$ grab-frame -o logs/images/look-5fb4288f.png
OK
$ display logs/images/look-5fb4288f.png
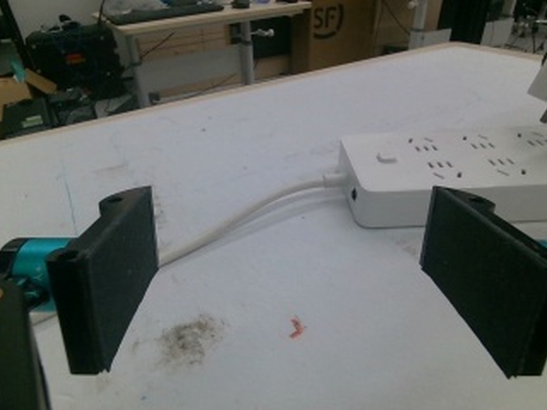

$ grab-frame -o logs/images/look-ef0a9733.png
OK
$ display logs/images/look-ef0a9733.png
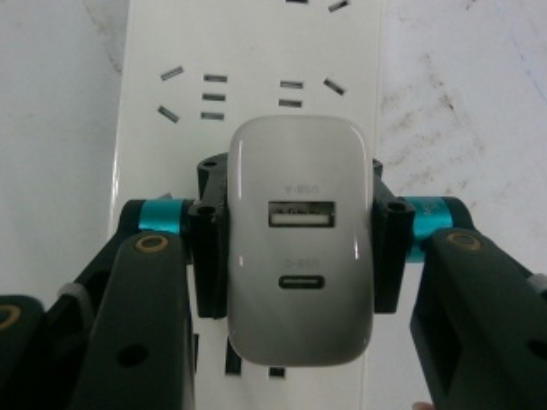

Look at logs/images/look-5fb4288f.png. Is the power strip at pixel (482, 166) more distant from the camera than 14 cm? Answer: yes
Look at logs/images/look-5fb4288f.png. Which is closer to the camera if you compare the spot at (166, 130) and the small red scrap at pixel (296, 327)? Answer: the small red scrap at pixel (296, 327)
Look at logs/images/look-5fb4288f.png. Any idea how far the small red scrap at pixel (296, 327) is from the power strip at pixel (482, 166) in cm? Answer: approximately 17.1 cm
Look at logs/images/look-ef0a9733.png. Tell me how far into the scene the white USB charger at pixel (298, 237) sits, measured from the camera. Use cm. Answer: approximately 8.8 cm
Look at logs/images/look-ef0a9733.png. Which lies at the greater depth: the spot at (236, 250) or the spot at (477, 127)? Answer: the spot at (477, 127)
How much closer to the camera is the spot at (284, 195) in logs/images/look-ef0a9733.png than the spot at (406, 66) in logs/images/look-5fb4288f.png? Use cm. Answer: 48.1 cm
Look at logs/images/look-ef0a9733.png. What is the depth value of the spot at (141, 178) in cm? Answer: approximately 11.7 cm
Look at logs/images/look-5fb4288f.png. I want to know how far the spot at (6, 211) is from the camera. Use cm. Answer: approximately 28.6 cm
